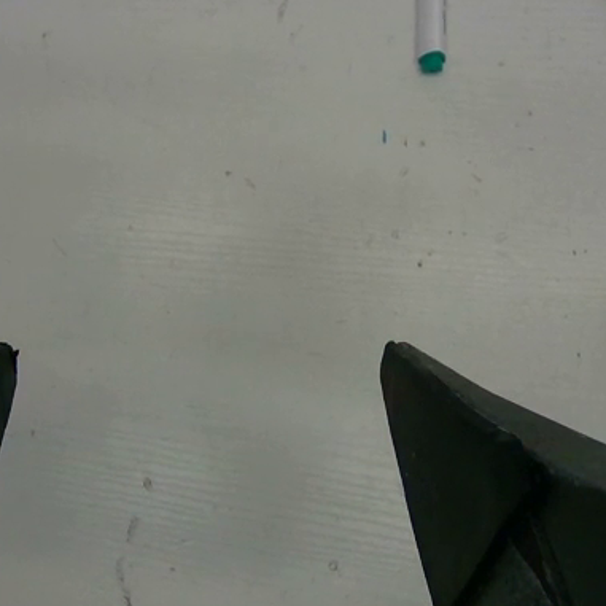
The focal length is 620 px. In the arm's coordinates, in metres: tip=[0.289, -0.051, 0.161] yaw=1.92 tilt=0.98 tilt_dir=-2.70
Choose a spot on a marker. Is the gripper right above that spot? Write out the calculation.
Marker: at (430, 42)
Where the gripper would land: (259, 345)
Gap right in the picture ≈ 0.083 m
Gap up in the picture ≈ 0.145 m
Picture right, in the arm's axes = (cos(yaw), sin(yaw)) = (cos(1.92), sin(1.92)) = (-0.342, 0.940)
Picture up, in the arm's axes = (-sin(yaw), cos(yaw)) = (-0.940, -0.342)
Move = gap right * picture right + gap up * picture up = 0.083 * (-0.342, 0.940) + 0.145 * (-0.940, -0.342) = (-0.165, 0.028) m
Goal = tip + move = (0.289, -0.051) + (-0.165, 0.028) = (0.124, -0.023) m
Distance to move = sqrt((-0.165)^2 + 0.028^2) = 0.167 m
Lined up (within 0.02 m)? 0.167 >= 0.02, so no
